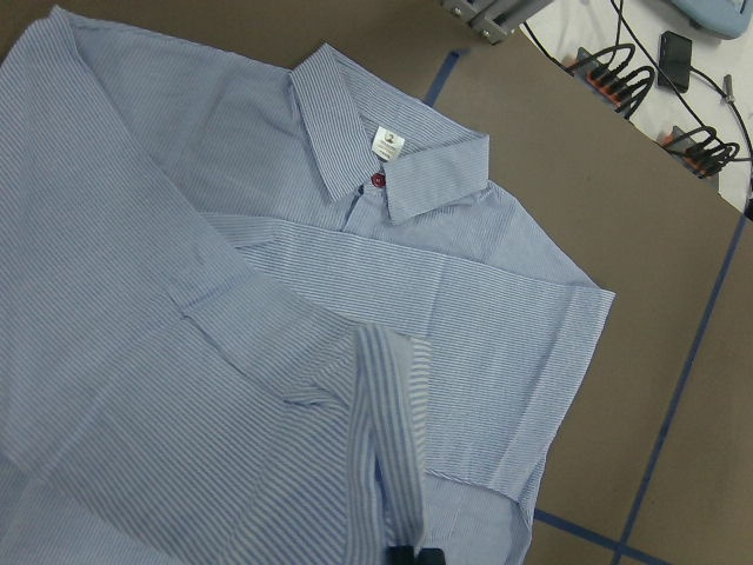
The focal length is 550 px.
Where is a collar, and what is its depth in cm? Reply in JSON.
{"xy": [440, 167], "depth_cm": 47.8}
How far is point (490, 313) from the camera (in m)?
0.50
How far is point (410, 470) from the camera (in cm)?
16.4
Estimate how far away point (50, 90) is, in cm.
37.0
